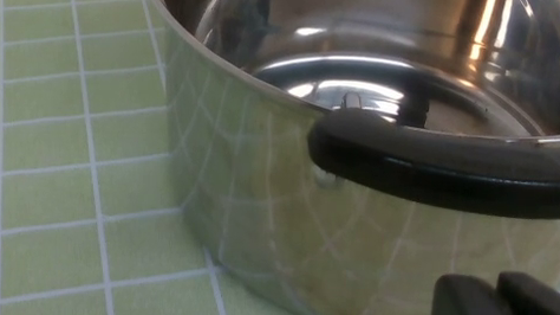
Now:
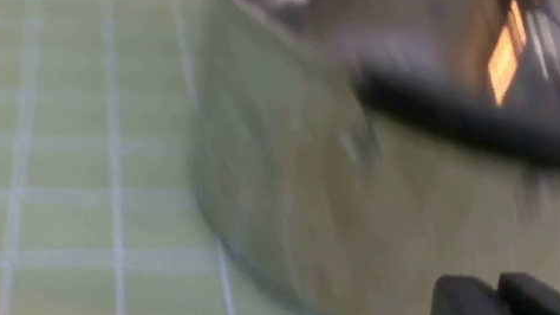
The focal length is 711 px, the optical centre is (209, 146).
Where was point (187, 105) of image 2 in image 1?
[165, 112]
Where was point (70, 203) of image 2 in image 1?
[55, 236]
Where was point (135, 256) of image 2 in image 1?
[125, 283]
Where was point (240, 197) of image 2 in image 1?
[220, 215]
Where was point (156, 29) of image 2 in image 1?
[127, 33]
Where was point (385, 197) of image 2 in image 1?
[359, 209]
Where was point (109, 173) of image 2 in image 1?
[92, 198]
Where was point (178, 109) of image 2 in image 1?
[157, 118]
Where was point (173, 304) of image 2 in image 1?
out of view
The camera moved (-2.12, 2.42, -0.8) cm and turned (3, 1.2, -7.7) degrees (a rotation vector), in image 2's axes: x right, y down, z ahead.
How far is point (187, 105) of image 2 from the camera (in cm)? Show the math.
Same point in image 1: (165, 112)
Lens distortion: small
Without the rotation = (165, 112) rotated by (-3, -1.2, 7.7) degrees = (153, 143)
Parallax in y = 143 − 105 = 38 px
Pixels from centre = 143 − 146 = -3 px
Depth = (focal length × move down − pixels from centre × move ahead) / parallax = (711 × 2.42 − (-3) × (-0.8)) / 38 = (1720.62 − 2.4) / 38 = 1718.22 / 38 = 45.2 cm
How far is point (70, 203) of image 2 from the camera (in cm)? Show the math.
Same point in image 1: (55, 236)
Lens distortion: small
Without the rotation = (55, 236) rotated by (-3, -1.2, 7.7) degrees = (25, 252)
Parallax in y = 252 − 203 = 49 px
Pixels from centre = 252 − 146 = 106 px
Depth = (focal length × move down − pixels from centre × move ahead) / parallax = (711 × 2.42 − 106 × (-0.8)) / 49 = (1720.62 − (-84.8)) / 49 = 1805.42 / 49 = 36.8 cm
